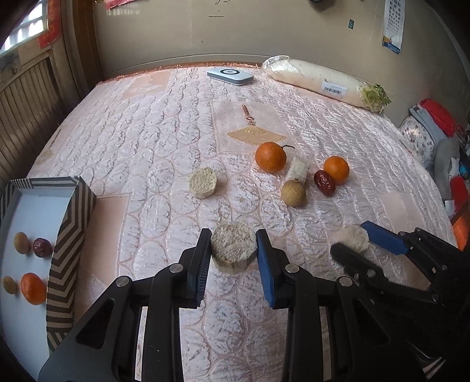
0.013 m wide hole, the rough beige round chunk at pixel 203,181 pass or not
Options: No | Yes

No

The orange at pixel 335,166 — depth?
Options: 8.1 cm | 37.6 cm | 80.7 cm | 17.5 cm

17.5 cm

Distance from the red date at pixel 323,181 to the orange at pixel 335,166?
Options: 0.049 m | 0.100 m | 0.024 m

0.024 m

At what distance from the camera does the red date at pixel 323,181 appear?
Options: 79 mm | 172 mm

172 mm

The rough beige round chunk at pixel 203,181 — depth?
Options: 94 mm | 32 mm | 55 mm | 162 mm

162 mm

